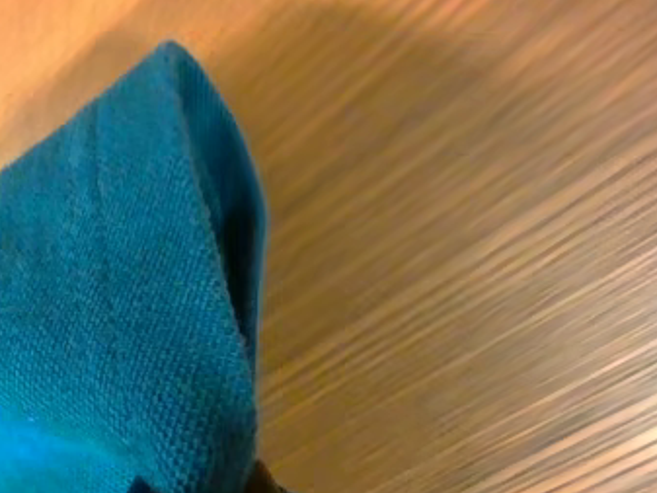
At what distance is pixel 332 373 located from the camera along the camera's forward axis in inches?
5.77

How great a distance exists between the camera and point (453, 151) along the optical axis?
141 millimetres

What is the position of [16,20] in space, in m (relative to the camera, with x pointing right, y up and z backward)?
(-0.076, 0.055, -0.144)

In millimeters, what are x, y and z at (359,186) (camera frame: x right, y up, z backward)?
(6, 13, -143)

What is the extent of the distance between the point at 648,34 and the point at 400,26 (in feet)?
0.156

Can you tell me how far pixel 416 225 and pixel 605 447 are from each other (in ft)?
0.201

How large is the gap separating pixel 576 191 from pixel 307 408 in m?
0.074

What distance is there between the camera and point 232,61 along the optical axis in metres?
0.142

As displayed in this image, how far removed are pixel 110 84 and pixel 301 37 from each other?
46 mm

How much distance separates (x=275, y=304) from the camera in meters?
0.146

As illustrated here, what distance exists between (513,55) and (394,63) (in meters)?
0.024

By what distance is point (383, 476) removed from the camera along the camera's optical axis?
14.8 cm

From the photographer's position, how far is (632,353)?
14.3 centimetres

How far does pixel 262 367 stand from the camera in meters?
0.147

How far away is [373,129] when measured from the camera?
0.142 m

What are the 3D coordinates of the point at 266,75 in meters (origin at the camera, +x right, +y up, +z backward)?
(-0.014, 0.038, -0.142)

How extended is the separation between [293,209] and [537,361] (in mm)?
61

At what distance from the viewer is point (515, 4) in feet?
0.453
